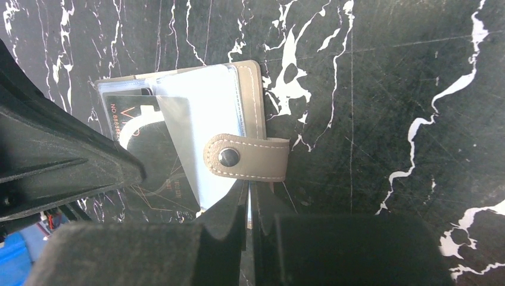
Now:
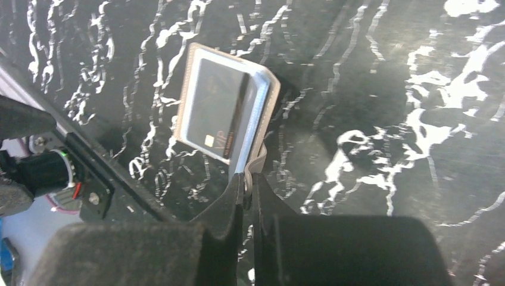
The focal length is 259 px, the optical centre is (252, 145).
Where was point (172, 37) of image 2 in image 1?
[60, 71]
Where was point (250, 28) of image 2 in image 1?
[104, 51]
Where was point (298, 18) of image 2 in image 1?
[131, 32]
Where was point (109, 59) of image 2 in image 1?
hidden
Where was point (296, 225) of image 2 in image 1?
on the gripper
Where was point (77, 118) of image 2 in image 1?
hidden
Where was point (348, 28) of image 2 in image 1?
[169, 35]
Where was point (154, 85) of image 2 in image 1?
hidden
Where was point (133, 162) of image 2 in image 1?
hidden
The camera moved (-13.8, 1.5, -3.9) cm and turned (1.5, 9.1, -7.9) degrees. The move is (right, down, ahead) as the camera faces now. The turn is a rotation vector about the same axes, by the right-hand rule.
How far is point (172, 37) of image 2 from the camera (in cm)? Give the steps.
In image 1: (60, 71)
Lens distortion: small
Corrected for the turn = (60, 71) rotated by (-1.5, -9.1, 7.9) degrees = (4, 36)
Disparity in x = 4 - 172 = -168 px
Pixels from centre = 4 - 252 = -248 px
Depth = (focal length * move right - pixels from centre * move ahead) / disparity = (259 * (-13.8) - (-248) * (-3.9)) / (-168) = (-3574.2 - 967.2) / (-168) = -4541.4 / (-168) = 27.0 cm
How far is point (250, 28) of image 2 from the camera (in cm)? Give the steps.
In image 1: (104, 51)
Lens distortion: small
Corrected for the turn = (104, 51) rotated by (-1.5, -9.1, 7.9) degrees = (62, 25)
Disparity in x = 62 - 250 = -188 px
Pixels from centre = 62 - 252 = -190 px
Depth = (focal length * move right - pixels from centre * move ahead) / disparity = (259 * (-13.8) - (-190) * (-3.9)) / (-188) = (-3574.2 - 741) / (-188) = -4315.2 / (-188) = 23.0 cm
